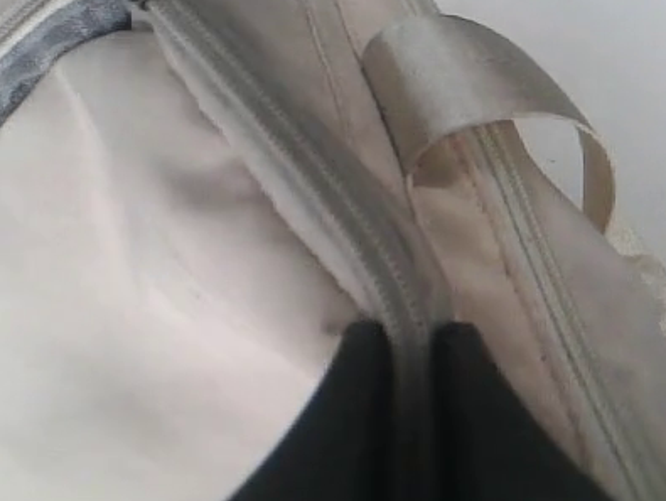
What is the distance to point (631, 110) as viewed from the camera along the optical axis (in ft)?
0.957

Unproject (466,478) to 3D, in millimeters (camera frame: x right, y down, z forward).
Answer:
(13, 21, 80)

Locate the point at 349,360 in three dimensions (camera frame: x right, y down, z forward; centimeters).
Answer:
(0.2, 1.4, 10.5)

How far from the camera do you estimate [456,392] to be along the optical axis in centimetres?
9.6

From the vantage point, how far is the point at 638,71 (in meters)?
0.296

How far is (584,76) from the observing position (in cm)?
30.5

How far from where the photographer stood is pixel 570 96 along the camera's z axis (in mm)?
304

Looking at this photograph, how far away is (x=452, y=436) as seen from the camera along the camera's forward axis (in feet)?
0.288

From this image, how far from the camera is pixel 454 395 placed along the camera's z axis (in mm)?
95

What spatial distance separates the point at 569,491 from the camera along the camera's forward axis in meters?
0.077

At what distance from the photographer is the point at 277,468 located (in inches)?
3.34
